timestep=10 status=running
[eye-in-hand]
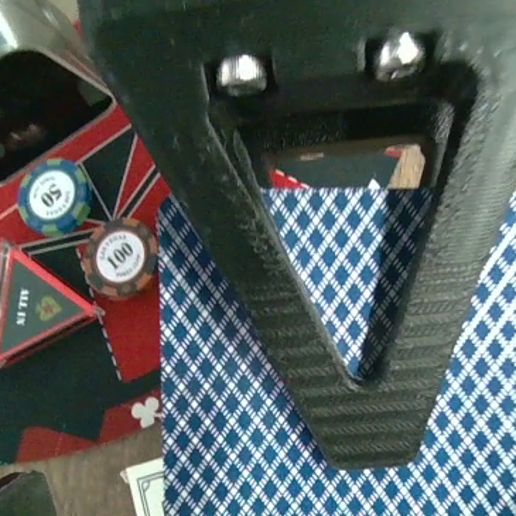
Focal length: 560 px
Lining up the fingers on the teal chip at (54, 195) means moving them 0.132 m to the left and 0.002 m up.
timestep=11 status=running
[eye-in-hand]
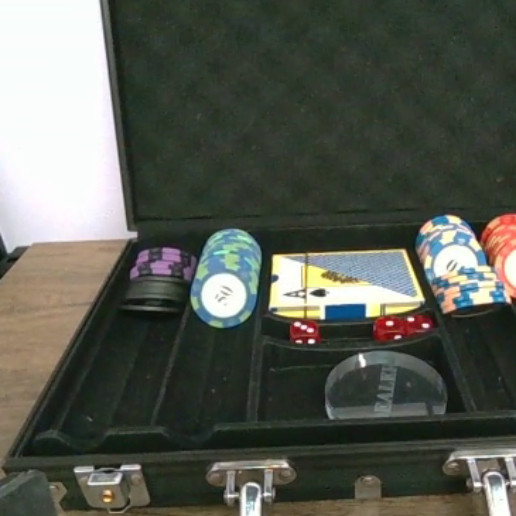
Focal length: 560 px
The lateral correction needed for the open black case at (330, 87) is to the right.
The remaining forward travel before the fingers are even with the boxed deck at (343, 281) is 0.244 m.
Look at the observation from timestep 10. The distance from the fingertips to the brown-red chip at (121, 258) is 0.210 m.
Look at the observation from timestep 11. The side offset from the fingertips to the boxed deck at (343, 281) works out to 0.022 m to the right.
